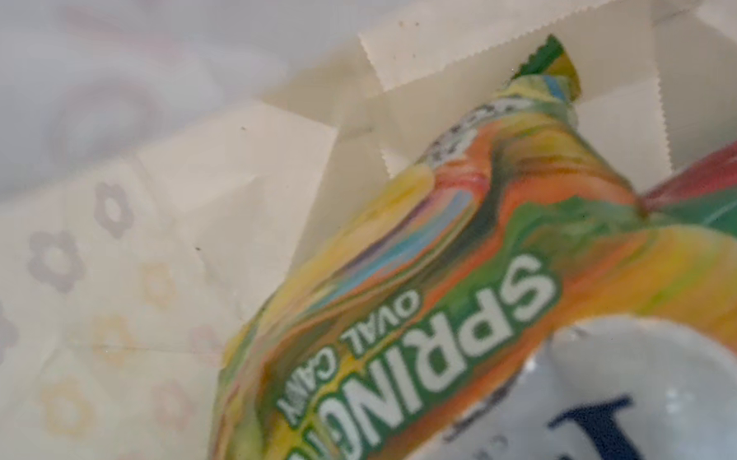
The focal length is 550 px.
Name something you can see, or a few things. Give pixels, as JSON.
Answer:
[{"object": "candy packet", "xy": [473, 378]}]

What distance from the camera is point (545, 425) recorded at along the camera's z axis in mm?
86

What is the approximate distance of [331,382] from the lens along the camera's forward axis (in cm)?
10.9

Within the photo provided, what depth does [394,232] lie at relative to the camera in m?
0.13

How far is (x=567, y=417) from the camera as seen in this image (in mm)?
84
